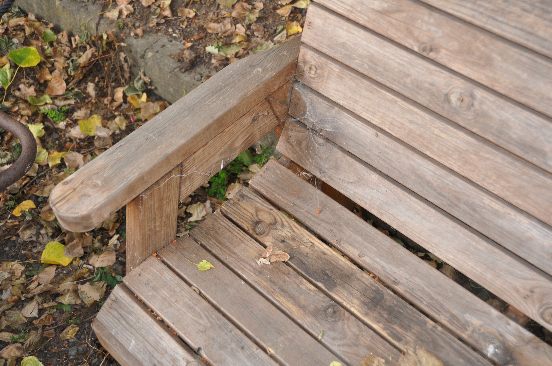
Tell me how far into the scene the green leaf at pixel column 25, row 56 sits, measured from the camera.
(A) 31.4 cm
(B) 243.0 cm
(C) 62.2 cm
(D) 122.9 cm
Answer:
D
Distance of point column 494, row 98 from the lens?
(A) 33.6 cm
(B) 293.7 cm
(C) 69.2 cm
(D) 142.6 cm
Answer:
C
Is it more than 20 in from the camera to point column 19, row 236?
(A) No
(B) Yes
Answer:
B
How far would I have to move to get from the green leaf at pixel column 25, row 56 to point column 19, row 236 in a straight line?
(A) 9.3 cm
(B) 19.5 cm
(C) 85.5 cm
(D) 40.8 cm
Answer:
D
